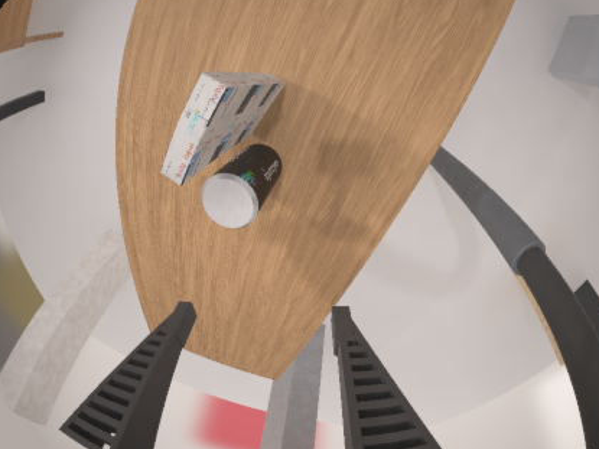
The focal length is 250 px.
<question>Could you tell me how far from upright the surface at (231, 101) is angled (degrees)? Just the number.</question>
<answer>0</answer>
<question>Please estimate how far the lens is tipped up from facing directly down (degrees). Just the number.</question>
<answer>34</answer>
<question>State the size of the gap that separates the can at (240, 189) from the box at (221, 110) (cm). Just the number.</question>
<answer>1.4</answer>
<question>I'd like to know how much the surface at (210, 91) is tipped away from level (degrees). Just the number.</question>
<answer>0</answer>
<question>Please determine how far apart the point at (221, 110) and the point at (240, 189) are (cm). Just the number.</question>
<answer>9.4</answer>
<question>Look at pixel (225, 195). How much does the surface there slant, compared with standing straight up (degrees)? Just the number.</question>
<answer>90</answer>
